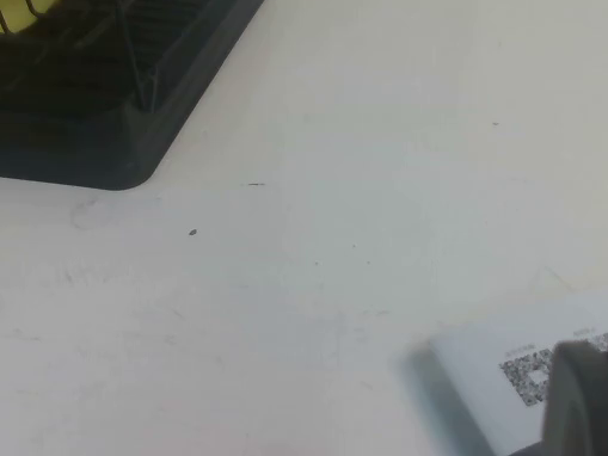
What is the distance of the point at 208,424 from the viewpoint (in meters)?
0.253

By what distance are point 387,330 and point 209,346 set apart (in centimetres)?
7.0

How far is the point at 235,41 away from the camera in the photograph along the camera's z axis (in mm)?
481

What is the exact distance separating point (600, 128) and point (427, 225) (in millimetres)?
132

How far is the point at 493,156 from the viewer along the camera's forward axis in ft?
1.239

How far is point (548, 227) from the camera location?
1.088 ft

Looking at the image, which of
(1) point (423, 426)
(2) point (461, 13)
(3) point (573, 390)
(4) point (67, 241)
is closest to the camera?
(3) point (573, 390)

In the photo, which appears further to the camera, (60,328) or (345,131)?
(345,131)

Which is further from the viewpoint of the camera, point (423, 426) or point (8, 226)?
point (8, 226)

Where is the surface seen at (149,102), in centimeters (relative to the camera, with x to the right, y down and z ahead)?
(-7.7, -6.3, 36.6)

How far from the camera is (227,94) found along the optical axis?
0.436 metres

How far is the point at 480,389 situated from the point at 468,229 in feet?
0.333

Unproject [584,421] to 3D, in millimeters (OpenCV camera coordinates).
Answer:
(36, 25, 91)

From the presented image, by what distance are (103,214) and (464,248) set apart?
17.0 cm

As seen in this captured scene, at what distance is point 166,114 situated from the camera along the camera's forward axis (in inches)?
15.05

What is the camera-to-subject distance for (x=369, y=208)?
0.347 m

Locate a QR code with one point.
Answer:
(516, 364)

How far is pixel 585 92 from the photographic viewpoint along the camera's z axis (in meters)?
0.426
